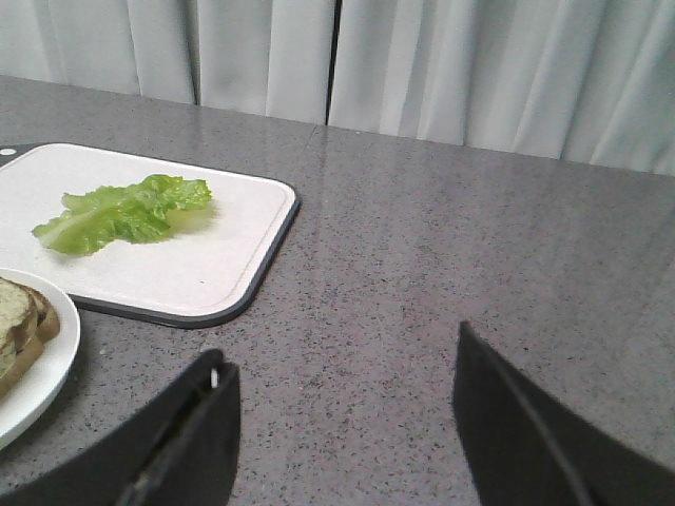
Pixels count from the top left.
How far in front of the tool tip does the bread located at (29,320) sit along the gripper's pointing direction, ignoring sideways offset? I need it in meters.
0.190

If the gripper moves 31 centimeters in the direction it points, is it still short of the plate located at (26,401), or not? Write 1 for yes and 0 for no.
0

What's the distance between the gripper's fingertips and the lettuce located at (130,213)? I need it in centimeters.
40.4

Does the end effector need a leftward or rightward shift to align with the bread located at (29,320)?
left

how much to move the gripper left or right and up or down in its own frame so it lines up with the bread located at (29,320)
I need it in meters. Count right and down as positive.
-0.195, 0.091

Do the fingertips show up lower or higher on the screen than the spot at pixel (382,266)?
lower

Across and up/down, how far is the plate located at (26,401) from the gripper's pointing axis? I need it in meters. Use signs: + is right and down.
-0.185, 0.125

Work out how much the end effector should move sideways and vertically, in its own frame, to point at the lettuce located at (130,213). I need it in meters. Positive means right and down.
-0.190, 0.071

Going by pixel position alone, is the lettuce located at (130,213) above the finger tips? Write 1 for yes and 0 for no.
1

